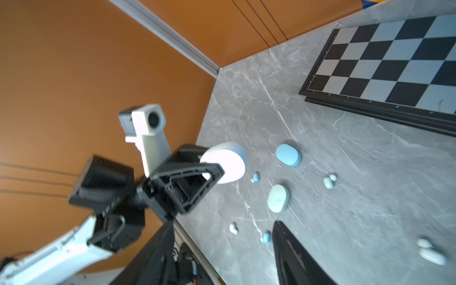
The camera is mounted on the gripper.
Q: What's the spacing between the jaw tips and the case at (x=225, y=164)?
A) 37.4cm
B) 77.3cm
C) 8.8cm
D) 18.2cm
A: C
